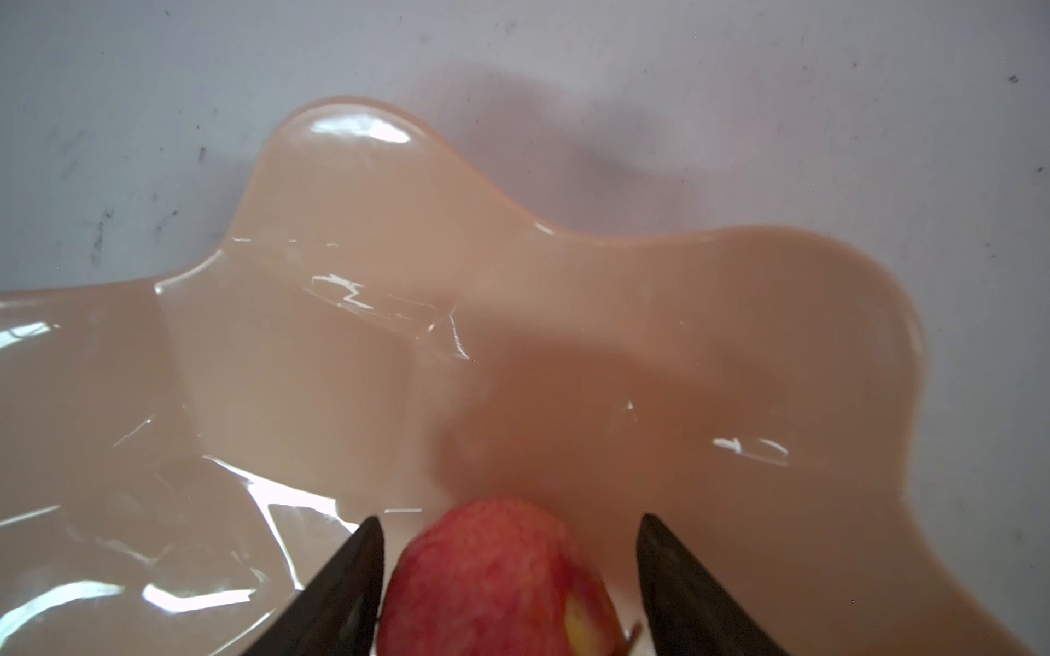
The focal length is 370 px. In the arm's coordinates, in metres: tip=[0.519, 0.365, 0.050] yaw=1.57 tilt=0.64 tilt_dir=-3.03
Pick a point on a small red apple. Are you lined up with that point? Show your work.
Small red apple: pixel (493, 580)
Where the gripper would land if lowered straight down: (501, 536)
Offset right in the image ≈ 0.001 m
Offset up in the image ≈ 0.000 m
Image right, in the arm's axes = (cos(yaw), sin(yaw)) = (cos(1.57), sin(1.57)) = (0.001, 1.000)
Image up, in the arm's axes = (-sin(yaw), cos(yaw)) = (-1.000, 0.001)
Move = offset right × image right + offset up × image up = 0.001 × (0.001, 1.000) + 0.000 × (-1.000, 0.001) = (0.000, 0.001) m
Target = tip + move = (0.519, 0.365) + (0.000, 0.001) = (0.519, 0.366) m
Length of the move = √(0.000² + 0.001²) = 0.001 m
Lined up (within 0.02 m)? 0.001 < 0.02, so yes
